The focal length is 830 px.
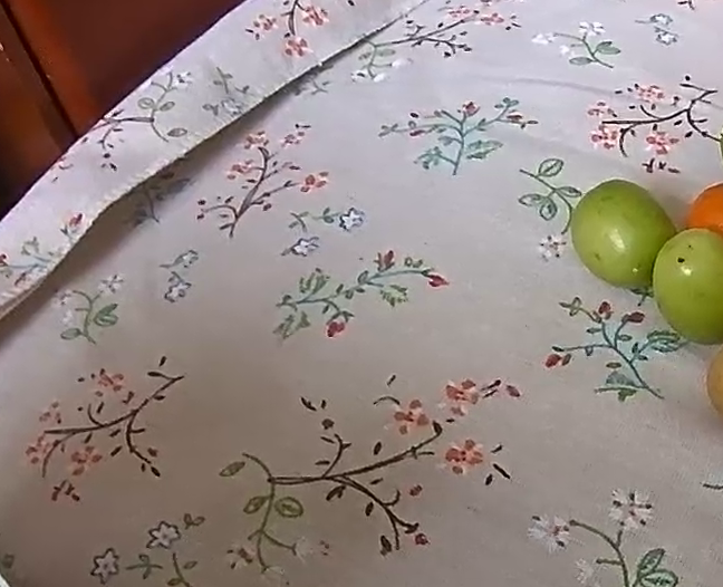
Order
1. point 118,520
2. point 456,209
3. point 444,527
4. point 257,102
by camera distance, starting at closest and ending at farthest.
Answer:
point 444,527
point 118,520
point 456,209
point 257,102

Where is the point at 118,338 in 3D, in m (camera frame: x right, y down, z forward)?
(-0.084, 0.014, 0.279)

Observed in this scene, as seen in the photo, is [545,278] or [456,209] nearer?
[545,278]

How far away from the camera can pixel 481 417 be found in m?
0.224

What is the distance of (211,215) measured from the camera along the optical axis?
312 millimetres

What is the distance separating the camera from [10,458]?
0.251m

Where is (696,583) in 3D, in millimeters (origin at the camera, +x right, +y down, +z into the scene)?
(79, 67, 178)

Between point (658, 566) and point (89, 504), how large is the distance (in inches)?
6.27

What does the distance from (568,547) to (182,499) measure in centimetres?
10.7

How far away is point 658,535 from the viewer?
189 mm

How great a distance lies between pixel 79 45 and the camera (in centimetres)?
32.7

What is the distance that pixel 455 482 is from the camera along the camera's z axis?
212mm

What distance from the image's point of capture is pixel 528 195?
0.902 ft

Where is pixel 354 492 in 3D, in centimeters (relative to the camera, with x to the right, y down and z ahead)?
(-0.2, 5.2, 21.7)

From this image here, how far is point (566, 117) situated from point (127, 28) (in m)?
0.187

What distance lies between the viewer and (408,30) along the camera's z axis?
37.0 cm

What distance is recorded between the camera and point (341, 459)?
8.83 inches

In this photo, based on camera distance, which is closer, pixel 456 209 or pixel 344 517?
pixel 344 517

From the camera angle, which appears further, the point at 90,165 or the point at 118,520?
the point at 90,165

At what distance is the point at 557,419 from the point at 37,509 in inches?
6.13

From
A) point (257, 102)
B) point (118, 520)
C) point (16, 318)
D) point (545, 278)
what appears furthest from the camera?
point (257, 102)

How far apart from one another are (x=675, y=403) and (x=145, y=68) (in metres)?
0.263

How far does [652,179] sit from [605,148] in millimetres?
22
